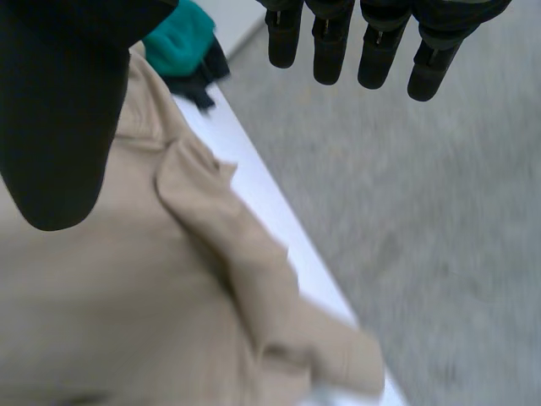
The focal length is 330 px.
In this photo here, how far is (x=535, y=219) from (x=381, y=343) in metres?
0.27

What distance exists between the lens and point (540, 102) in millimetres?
458

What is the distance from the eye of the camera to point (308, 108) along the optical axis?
0.67 metres

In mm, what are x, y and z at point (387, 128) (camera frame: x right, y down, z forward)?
(206, -122, 571)

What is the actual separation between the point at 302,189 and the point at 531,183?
34.8cm

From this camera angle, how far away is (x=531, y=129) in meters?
0.46

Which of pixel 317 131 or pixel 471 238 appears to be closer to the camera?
pixel 471 238

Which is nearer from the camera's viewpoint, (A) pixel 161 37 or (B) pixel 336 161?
(A) pixel 161 37

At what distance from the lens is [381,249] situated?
0.53 meters

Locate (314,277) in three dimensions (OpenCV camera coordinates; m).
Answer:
(0.075, 0.122, 0.528)

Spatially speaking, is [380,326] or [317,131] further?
[317,131]

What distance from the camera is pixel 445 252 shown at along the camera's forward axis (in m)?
0.48

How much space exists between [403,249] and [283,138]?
0.32 m

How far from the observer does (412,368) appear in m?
0.47

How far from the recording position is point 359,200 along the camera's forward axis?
571 mm

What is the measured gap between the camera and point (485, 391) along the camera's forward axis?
42.2cm

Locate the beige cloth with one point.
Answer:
(169, 287)

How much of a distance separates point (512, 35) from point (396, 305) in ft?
1.45
